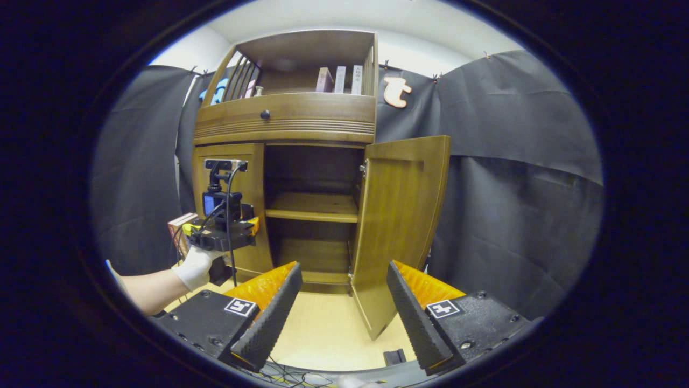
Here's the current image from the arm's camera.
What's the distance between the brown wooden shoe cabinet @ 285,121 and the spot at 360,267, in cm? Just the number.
51.5

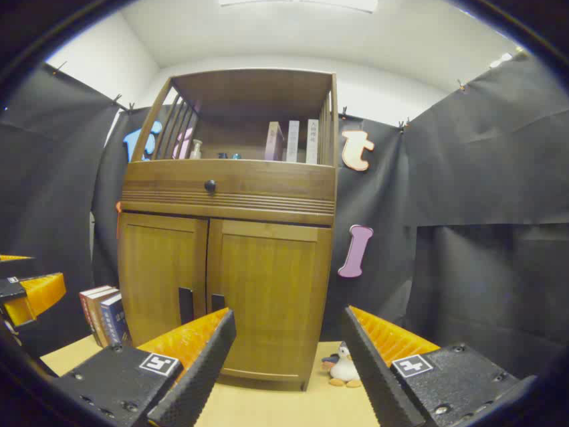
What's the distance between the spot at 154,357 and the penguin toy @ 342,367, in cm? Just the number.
77.3

